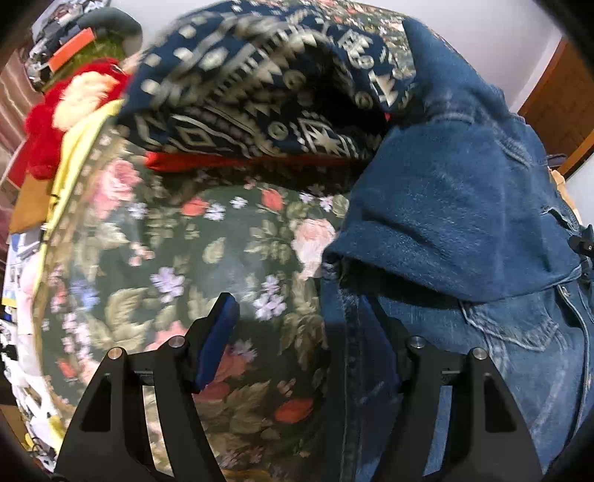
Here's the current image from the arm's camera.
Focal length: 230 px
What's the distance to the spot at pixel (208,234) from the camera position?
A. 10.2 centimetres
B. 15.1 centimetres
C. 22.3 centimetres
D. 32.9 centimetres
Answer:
B.
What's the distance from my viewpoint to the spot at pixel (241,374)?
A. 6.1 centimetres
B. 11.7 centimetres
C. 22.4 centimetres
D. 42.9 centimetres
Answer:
B.
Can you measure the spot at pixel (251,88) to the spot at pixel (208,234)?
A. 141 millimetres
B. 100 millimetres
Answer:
B.
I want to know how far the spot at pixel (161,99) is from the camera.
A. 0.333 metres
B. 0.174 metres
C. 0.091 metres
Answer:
C.
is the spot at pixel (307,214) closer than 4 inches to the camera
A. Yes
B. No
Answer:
B.
